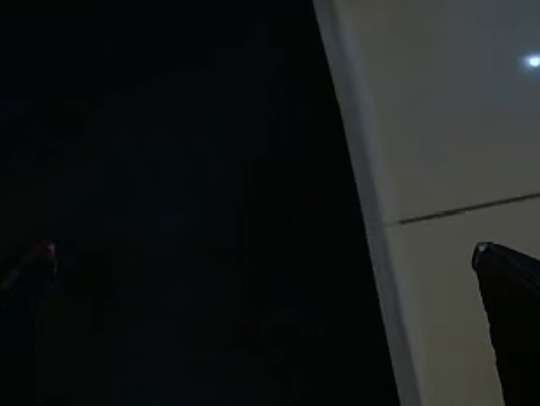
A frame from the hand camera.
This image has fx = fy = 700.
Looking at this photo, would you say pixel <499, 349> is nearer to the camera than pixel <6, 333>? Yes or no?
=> No
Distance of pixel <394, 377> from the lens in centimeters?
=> 62.0
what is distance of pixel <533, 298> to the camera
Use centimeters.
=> 9.4
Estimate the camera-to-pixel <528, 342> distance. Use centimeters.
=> 9.7
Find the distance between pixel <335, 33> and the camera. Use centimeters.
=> 68.0
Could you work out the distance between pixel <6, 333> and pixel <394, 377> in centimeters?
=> 56.8
